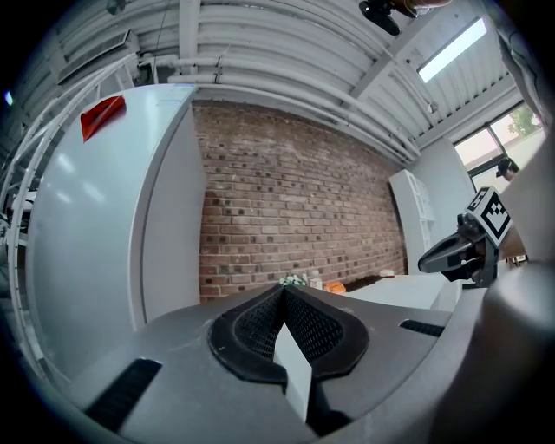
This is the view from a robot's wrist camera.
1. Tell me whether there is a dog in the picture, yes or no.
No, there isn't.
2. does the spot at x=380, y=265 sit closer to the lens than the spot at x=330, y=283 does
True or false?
false
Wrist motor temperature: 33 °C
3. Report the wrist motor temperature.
33 °C
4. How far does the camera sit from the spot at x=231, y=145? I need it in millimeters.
897
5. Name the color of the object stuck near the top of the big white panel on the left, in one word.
Red
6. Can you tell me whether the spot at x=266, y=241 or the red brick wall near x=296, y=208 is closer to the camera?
spot at x=266, y=241
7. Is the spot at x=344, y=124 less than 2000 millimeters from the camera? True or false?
true
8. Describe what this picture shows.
A fisheye view from a gripper with black ridged fingers shows a room with a brick wall, a large white panel on the left, exposed white ceiling beams and a window on the right.
